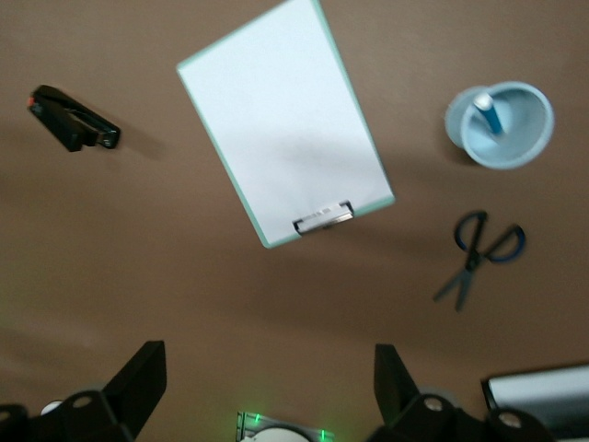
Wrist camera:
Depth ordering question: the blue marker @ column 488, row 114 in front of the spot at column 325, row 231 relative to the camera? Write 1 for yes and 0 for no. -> 1
